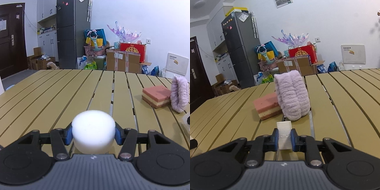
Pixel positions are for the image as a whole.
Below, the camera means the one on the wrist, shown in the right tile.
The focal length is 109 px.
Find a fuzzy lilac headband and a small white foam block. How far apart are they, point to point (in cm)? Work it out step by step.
Fuzzy lilac headband: pixel (293, 95), depth ≈ 21.2 cm
Small white foam block: pixel (284, 134), depth ≈ 13.4 cm
Gap in the image plane ≈ 5.9 cm
Depth gap = 21.2 − 13.4 = 7.8 cm
Distance = √(gap in the image plane² + depth gap²) = √(5.9² + 7.8²) = 9.8 cm
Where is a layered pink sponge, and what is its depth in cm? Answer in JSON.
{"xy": [268, 106], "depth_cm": 25.1}
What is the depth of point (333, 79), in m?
0.394
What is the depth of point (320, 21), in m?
1.397
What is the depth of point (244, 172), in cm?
4.6
